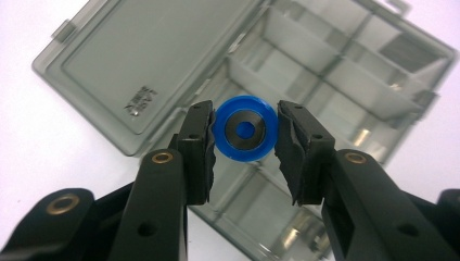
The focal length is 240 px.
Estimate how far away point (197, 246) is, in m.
0.19
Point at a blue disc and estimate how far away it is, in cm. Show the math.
Location: (237, 127)
Endpoints: (245, 96), (245, 161)
Span in the image = 161 - 96 = 65 px
Real span ≈ 2.7 cm
Distance = focal length × real span / span in the image = 240 × 2.7 / 65 = 10.0 cm
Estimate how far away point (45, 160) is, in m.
0.20
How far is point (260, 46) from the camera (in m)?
0.21
